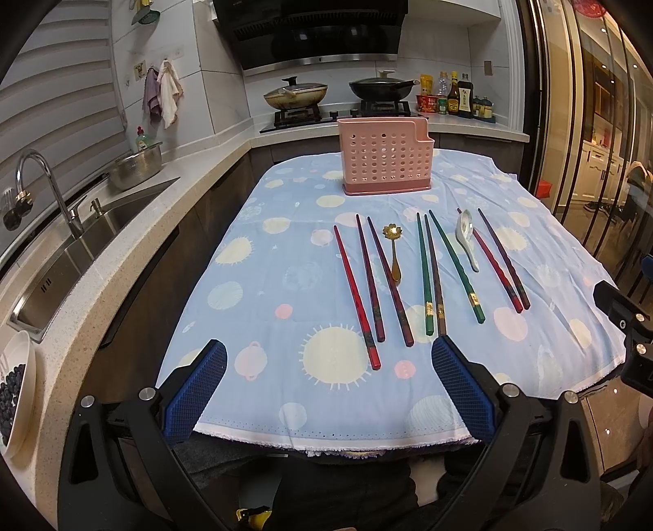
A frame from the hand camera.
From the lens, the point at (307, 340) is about nine inches away.
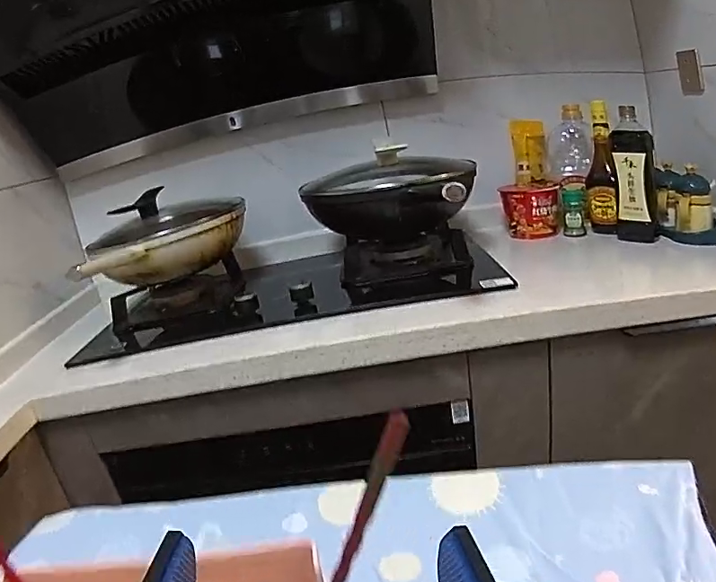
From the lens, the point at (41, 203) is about forty-four inches away.
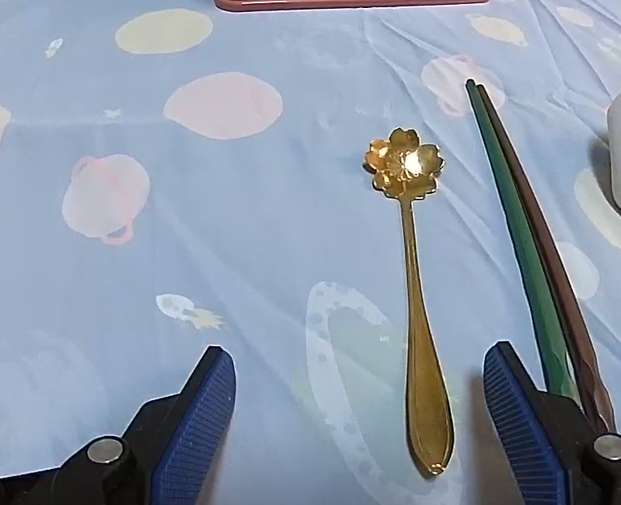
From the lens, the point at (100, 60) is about nine inches away.
